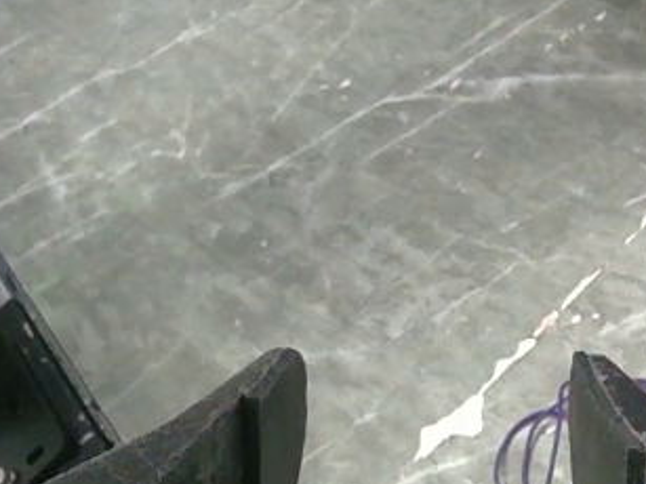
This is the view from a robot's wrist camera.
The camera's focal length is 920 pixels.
point column 592, row 49 observed depth (cm):
44.9
distance from camera to point column 224, row 470 (cm):
10.3
greater camera distance (point column 346, row 455, point column 274, row 106):
point column 274, row 106
point column 535, row 270 camera depth (cm):
40.7
point column 224, row 470 to point column 592, row 49 straight line (cm):
39.5
point column 301, row 57 depth (cm):
54.1
point-to-point distance point column 535, row 270–point column 30, row 426 (cm):
26.6
point column 30, row 426 z distance from camera (cm):
48.6
